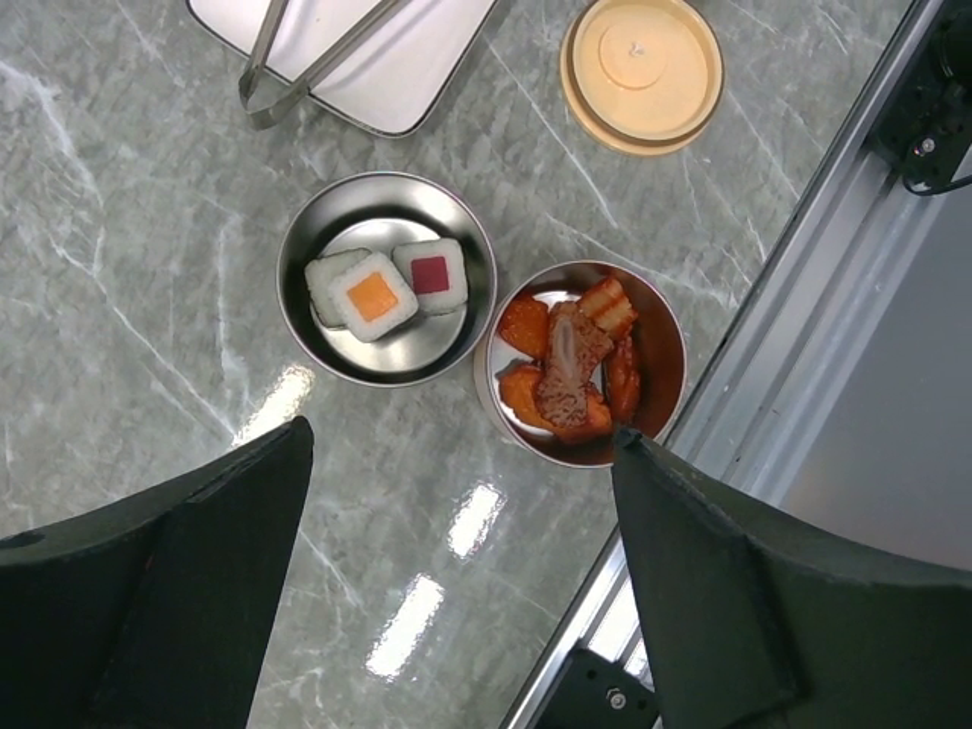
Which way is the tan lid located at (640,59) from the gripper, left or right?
right
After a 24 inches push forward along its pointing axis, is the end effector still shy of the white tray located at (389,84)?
no
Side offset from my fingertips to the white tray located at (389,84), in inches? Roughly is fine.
left 2 inches
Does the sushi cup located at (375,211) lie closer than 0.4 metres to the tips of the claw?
yes
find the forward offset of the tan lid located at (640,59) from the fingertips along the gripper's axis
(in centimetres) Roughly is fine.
33 centimetres
